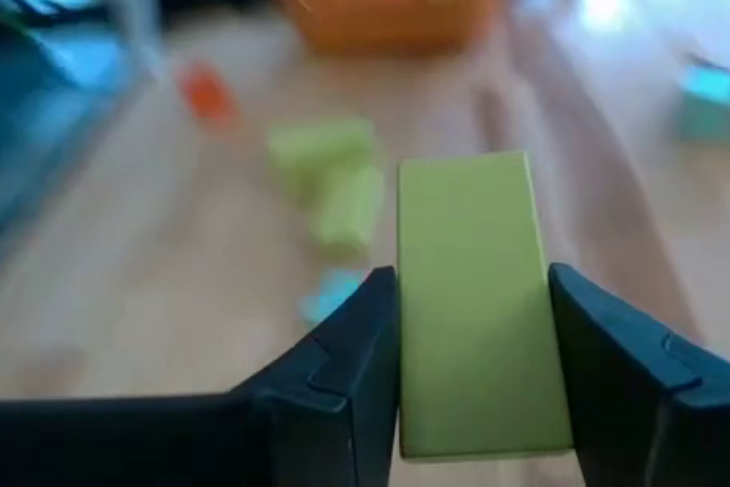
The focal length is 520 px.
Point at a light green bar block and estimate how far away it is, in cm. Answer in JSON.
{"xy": [482, 393], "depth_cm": 8.7}
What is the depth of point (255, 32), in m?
0.52
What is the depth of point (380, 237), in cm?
29.6
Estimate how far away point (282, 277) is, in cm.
28.5
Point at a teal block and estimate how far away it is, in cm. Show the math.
Position in the image: (716, 89)
Edge pixels: (705, 141), (720, 69)
Span in pixels = √((720 − 705)² + (141 − 69)²) = 74 px
Physical span ≈ 4.3 cm
Depth = focal length × physical span / span in pixels = 520 × 4.3 / 74 = 30.2 cm
